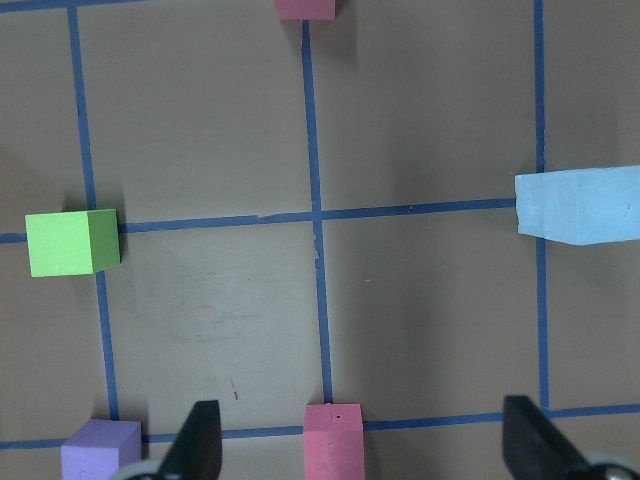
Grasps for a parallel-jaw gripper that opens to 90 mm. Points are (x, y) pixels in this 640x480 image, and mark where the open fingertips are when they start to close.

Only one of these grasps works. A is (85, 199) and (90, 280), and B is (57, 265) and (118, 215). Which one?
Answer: A

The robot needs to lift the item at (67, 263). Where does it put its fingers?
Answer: [[72, 206], [81, 277]]

